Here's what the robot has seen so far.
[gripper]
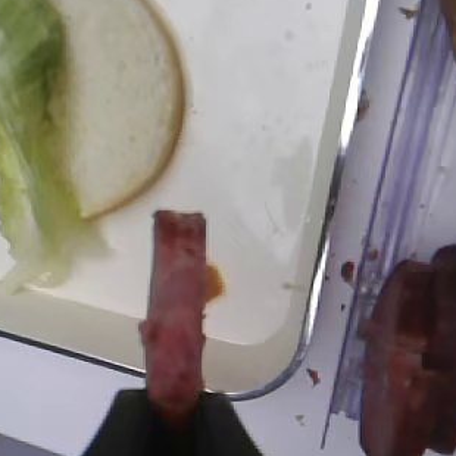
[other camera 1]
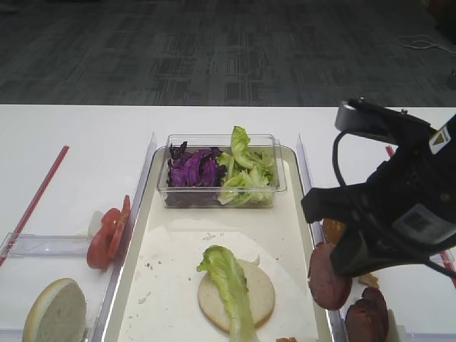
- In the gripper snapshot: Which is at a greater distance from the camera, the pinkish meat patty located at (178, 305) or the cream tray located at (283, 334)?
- the cream tray
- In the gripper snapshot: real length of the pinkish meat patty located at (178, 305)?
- 3.6 cm
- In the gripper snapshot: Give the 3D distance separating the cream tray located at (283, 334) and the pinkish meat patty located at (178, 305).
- 14.1 cm
